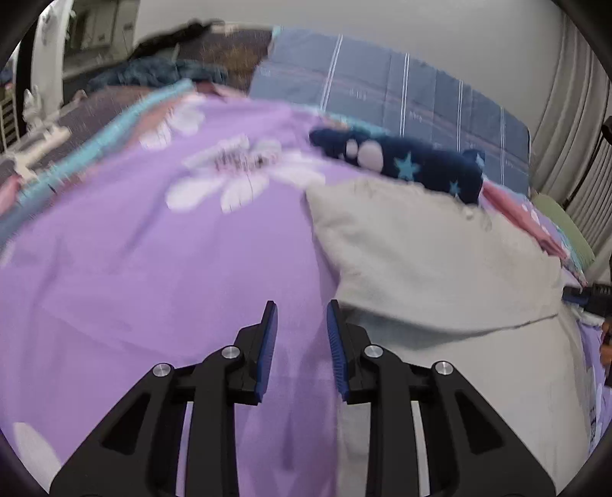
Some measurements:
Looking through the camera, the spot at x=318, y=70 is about 71.6cm away.
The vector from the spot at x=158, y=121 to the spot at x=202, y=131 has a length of 10.0cm.
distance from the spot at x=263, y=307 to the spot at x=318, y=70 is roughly 91.6cm
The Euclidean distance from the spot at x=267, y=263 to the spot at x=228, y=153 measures 24.6cm.
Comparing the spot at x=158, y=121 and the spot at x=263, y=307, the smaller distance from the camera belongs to the spot at x=263, y=307.
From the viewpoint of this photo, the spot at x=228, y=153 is 34.1cm away.
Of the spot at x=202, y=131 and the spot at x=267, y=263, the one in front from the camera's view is the spot at x=267, y=263.
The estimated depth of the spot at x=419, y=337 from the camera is 15.0cm.
